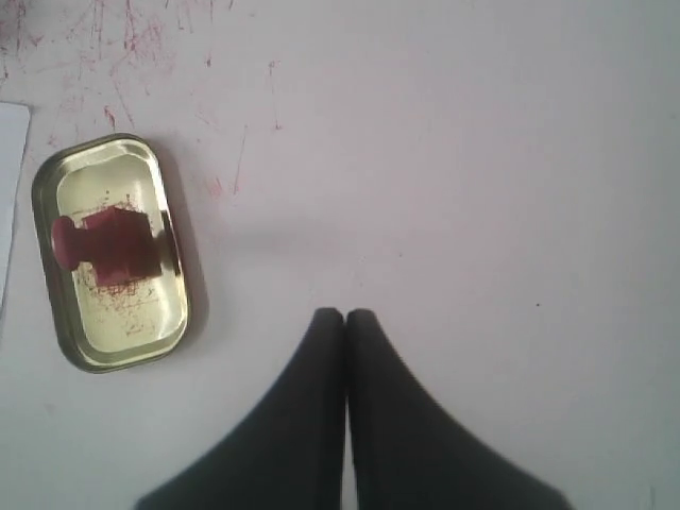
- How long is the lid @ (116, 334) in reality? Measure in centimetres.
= 13.4
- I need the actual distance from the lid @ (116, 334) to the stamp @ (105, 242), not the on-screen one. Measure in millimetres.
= 57
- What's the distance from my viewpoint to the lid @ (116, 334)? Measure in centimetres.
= 30.6
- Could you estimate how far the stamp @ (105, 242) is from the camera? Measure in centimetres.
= 28.7
